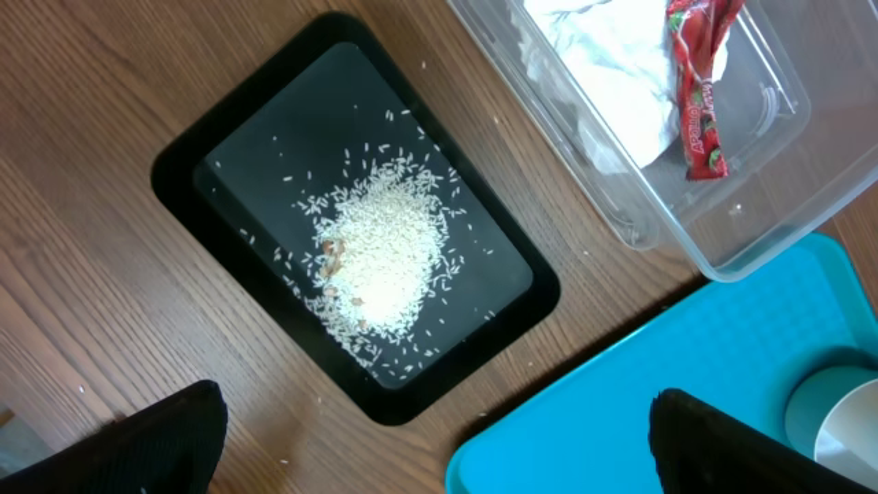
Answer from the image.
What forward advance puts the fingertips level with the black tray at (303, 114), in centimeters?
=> About 28.1 centimeters.
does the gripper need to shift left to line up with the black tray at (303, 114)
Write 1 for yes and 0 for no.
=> 1
